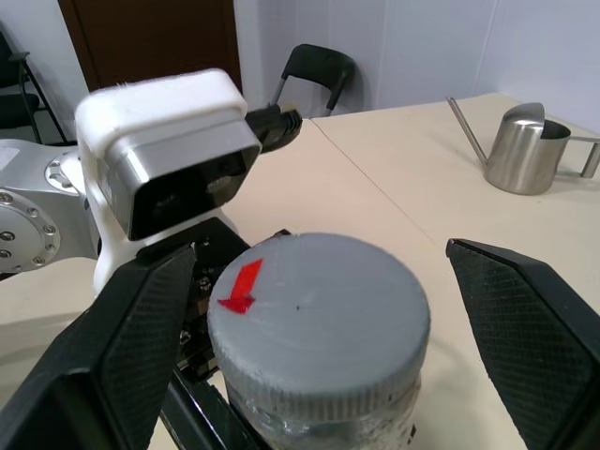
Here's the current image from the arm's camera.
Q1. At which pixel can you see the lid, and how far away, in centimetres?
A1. x=320, y=310, 7.6 centimetres

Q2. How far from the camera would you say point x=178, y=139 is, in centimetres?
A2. 9.5

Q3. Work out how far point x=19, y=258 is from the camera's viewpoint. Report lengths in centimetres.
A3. 18.2

